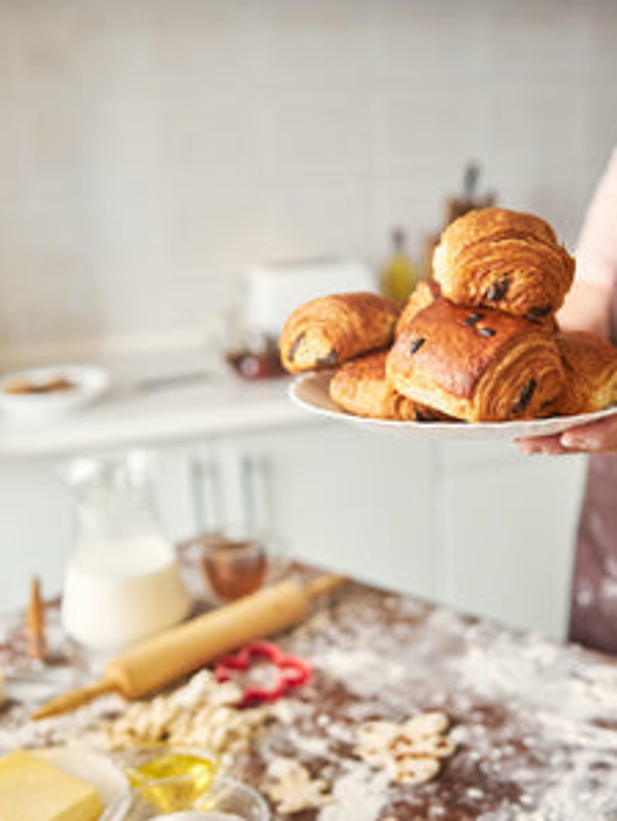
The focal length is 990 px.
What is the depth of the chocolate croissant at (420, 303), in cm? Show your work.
Endpoints: (395, 331), (439, 289)
Actual span: about 5.9 cm
Span in the image = sqrt((439 - 395)^2 + (331 - 289)^2) = 61 px
Distance from the camera = focal length * actual span / span in the image = 990 * 5.9 / 61 = 95.8 cm
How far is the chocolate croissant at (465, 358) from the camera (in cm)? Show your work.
Endpoints: (389, 349), (564, 392)
Actual span: about 15.6 cm
Span in the image = sqrt((564 - 389)^2 + (392 - 349)^2) = 180 px
Distance from the camera = focal length * actual span / span in the image = 990 * 15.6 / 180 = 85.8 cm
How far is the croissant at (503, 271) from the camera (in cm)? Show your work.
Endpoints: (435, 247), (574, 276)
Actual span: about 12.6 cm
Span in the image = sqrt((574 - 435)^2 + (276 - 247)^2) = 142 px
Distance from the camera = focal length * actual span / span in the image = 990 * 12.6 / 142 = 87.8 cm
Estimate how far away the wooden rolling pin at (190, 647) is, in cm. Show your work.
Endpoints: (38, 720), (342, 576)
Actual span: about 39.4 cm
Span in the image = sqrt((342 - 38)^2 + (720 - 576)^2) = 336 px
Distance from the camera = focal length * actual span / span in the image = 990 * 39.4 / 336 = 116.1 cm
